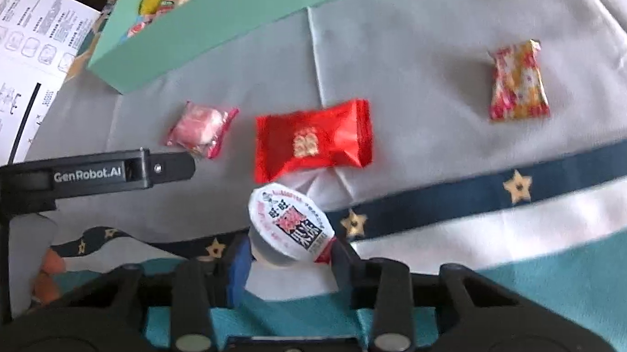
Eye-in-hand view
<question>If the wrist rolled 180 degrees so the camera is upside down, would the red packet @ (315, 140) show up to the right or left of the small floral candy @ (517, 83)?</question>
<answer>right</answer>
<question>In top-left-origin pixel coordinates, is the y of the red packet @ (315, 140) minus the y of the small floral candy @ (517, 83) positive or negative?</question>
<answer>positive</answer>
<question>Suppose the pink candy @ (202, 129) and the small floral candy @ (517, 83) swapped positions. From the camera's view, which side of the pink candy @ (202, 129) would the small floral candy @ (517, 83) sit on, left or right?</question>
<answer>left</answer>
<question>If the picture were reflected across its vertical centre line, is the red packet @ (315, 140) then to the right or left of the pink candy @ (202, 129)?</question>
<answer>left</answer>
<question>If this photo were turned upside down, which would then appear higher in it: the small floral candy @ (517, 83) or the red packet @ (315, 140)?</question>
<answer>the red packet</answer>
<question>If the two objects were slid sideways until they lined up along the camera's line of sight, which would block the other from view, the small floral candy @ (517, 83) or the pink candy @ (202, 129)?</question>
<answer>the small floral candy</answer>
